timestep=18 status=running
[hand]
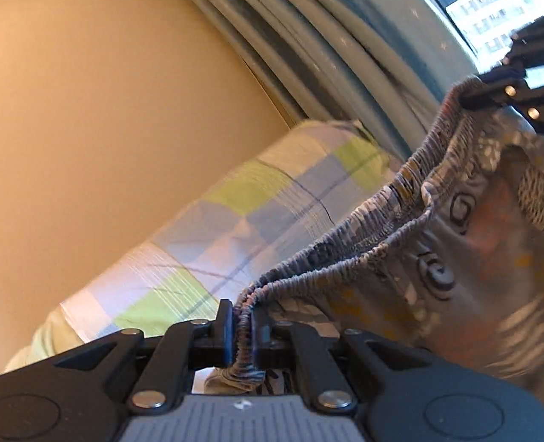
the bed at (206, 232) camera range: 623 millimetres
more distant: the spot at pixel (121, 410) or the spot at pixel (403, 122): the spot at pixel (403, 122)
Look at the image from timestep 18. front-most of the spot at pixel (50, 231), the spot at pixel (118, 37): the spot at pixel (50, 231)
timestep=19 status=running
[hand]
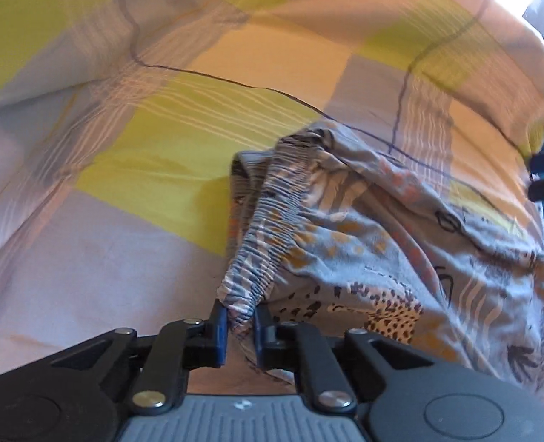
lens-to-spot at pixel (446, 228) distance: 225 millimetres
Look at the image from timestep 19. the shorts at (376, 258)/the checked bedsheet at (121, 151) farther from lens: the checked bedsheet
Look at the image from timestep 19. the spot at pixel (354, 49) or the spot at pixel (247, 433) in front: the spot at pixel (247, 433)
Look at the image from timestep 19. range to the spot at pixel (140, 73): 275 millimetres
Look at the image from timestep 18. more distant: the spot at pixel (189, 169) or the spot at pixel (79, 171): the spot at pixel (189, 169)
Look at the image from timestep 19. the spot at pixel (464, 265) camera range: 217 millimetres
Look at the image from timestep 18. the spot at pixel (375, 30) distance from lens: 688 millimetres
